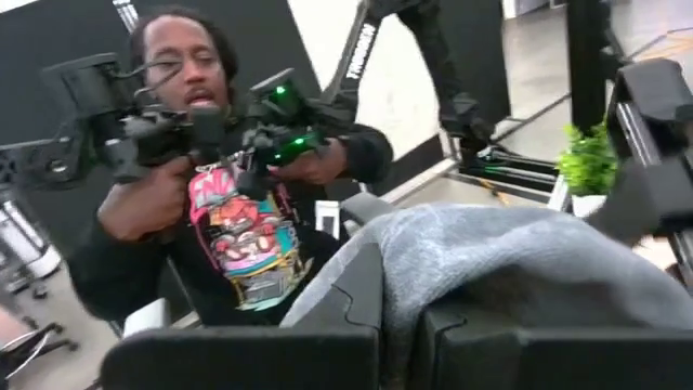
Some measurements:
Measured from the camera, the farther of the spot at [7, 262] and the spot at [334, 50] is the spot at [7, 262].
Measured from the camera, the farther of the spot at [386, 63] and the spot at [323, 312] is the spot at [386, 63].
Measured from the camera, the farther of the spot at [631, 368] and the spot at [408, 105] is the spot at [408, 105].
Seen from the camera, the spot at [383, 62] lies at a depth of 2.41 m.
The spot at [7, 262] and the spot at [334, 50] sit about 3.45 m from each other.
